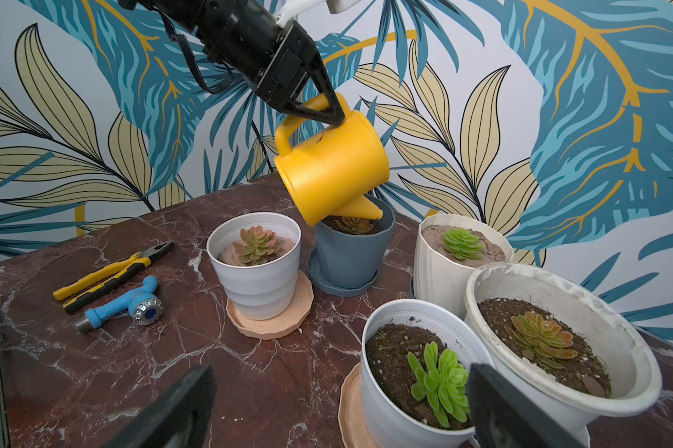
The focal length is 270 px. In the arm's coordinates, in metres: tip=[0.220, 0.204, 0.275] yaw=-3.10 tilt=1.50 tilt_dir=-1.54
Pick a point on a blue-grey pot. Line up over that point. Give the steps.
Blue-grey pot: at (353, 255)
Where the gripper would land: below the image
Error right in the image ~ 0.030 m
Error up in the image ~ 0.279 m
Image right, in the arm's axes = (cos(yaw), sin(yaw)) = (cos(-3.10), sin(-3.10)) = (-0.999, -0.042)
Image up, in the arm's axes = (-sin(yaw), cos(yaw)) = (0.042, -0.999)
Move = error right * image right + error up * image up = 0.030 * (-0.999, -0.042) + 0.279 * (0.042, -0.999) = (-0.018, -0.280) m
New position = tip + move = (0.220, 0.204) + (-0.018, -0.280) = (0.202, -0.076) m
Length of the move = sqrt((-0.018)**2 + (-0.280)**2) = 0.281 m
Lined up before moving (within 0.02 m)? 0.281 >= 0.02, so no
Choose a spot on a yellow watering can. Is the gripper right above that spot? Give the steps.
Yellow watering can: at (333, 163)
Where the gripper would land: below the image
Error right in the image ~ -0.009 m
Error up in the image ~ 0.255 m
Image right, in the arm's axes = (cos(yaw), sin(yaw)) = (cos(-3.10), sin(-3.10)) = (-0.999, -0.042)
Image up, in the arm's axes = (-sin(yaw), cos(yaw)) = (0.042, -0.999)
Move = error right * image right + error up * image up = -0.009 * (-0.999, -0.042) + 0.255 * (0.042, -0.999) = (0.020, -0.254) m
New position = tip + move = (0.220, 0.204) + (0.020, -0.254) = (0.240, -0.050) m
Length of the move = sqrt(0.020**2 + (-0.254)**2) = 0.255 m
Lined up (within 0.02 m)? 0.255 >= 0.02, so no
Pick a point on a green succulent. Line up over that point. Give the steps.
Green succulent: at (440, 383)
Where the gripper would land: below the image
Error right in the image ~ 0.102 m
Error up in the image ~ 0.087 m
Image right, in the arm's axes = (cos(yaw), sin(yaw)) = (cos(-3.10), sin(-3.10)) = (-0.999, -0.042)
Image up, in the arm's axes = (-sin(yaw), cos(yaw)) = (0.042, -0.999)
Move = error right * image right + error up * image up = 0.102 * (-0.999, -0.042) + 0.087 * (0.042, -0.999) = (-0.098, -0.091) m
New position = tip + move = (0.220, 0.204) + (-0.098, -0.091) = (0.122, 0.113) m
Length of the move = sqrt((-0.098)**2 + (-0.091)**2) = 0.134 m
Lined up before moving (within 0.02 m)? 0.134 >= 0.02, so no
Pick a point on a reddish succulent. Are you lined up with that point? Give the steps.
Reddish succulent: at (353, 226)
Where the gripper would land: below the image
Error right in the image ~ 0.030 m
Error up in the image ~ 0.332 m
Image right, in the arm's axes = (cos(yaw), sin(yaw)) = (cos(-3.10), sin(-3.10)) = (-0.999, -0.042)
Image up, in the arm's axes = (-sin(yaw), cos(yaw)) = (0.042, -0.999)
Move = error right * image right + error up * image up = 0.030 * (-0.999, -0.042) + 0.332 * (0.042, -0.999) = (-0.016, -0.333) m
New position = tip + move = (0.220, 0.204) + (-0.016, -0.333) = (0.204, -0.129) m
Length of the move = sqrt((-0.016)**2 + (-0.333)**2) = 0.333 m
Lined up (within 0.02 m)? 0.333 >= 0.02, so no
